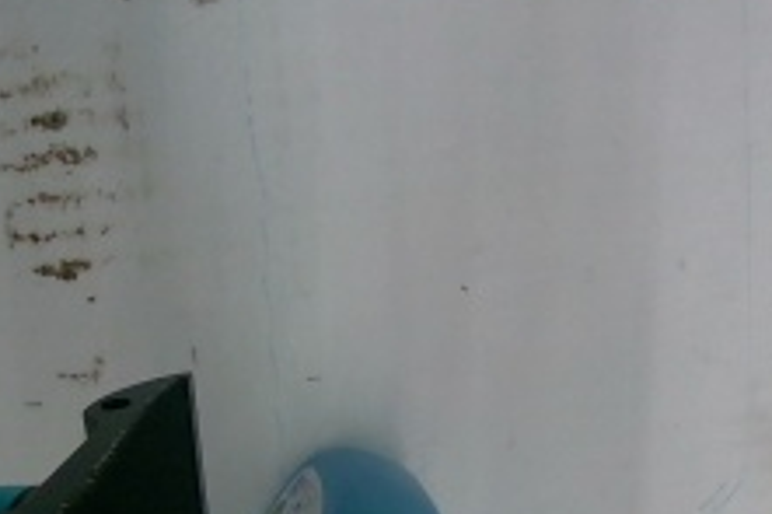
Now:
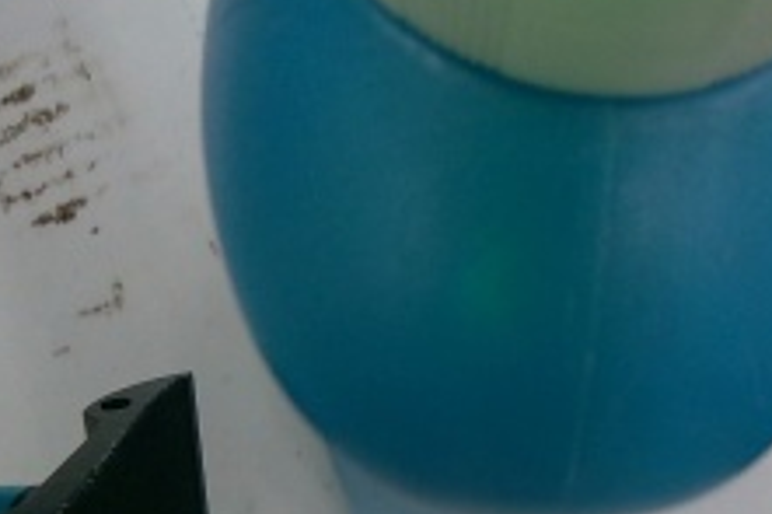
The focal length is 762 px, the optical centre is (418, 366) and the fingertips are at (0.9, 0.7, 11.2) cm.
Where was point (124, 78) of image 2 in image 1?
[161, 143]
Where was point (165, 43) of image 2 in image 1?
[213, 118]
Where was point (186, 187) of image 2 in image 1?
[188, 286]
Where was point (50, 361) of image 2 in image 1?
[21, 410]
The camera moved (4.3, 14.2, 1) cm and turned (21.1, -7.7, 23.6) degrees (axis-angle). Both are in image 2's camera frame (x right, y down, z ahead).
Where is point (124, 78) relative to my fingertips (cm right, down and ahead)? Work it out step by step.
In image 1: (161, 143)
Lens distortion: small
Without the rotation = (161, 143) rotated by (-21.1, 7.7, -23.6) degrees = (264, 520)
Disparity in y = 520 - 78 = 442 px
Pixels from centre = 520 - 366 = 154 px
Depth = (focal length * move down - pixels from centre * move ahead) / disparity = (762 * 14.2 - 154 * 1) / 442 = (10820.4 - 154) / 442 = 10666.4 / 442 = 24.1 cm
Right of the camera = (x - centre x) * depth / focal length = (124 - 418) * 24.1 / 762 = -9.3 cm
Down from the camera = (y - centre y) * depth / focal length = (78 - 366) * 24.1 / 762 = -9.1 cm
From the fingertips = (right, down, depth) - fingertips = (-9.3, -9.1, 24.1) - (0.9, 0.7, 11.2) = (-10.2, -9.8, 12.9) cm
Would closing now pinch that exact spot? no
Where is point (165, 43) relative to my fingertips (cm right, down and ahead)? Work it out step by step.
In image 1: (213, 118)
Lens distortion: small
Without the rotation = (213, 118) rotated by (-21.1, 7.7, -23.6) degrees = (301, 478)
Disparity in y = 478 - 43 = 435 px
Pixels from centre = 478 - 366 = 112 px
Depth = (focal length * move down - pixels from centre * move ahead) / disparity = (762 * 14.2 - 112 * 1) / 435 = (10820.4 - 112) / 435 = 10708.4 / 435 = 24.6 cm
Right of the camera = (x - centre x) * depth / focal length = (165 - 418) * 24.6 / 762 = -8.2 cm
Down from the camera = (y - centre y) * depth / focal length = (43 - 366) * 24.6 / 762 = -10.4 cm
From the fingertips = (right, down, depth) - fingertips = (-8.2, -10.4, 24.6) - (0.9, 0.7, 11.2) = (-9.1, -11.1, 13.4) cm
Would closing now pinch that exact spot? no
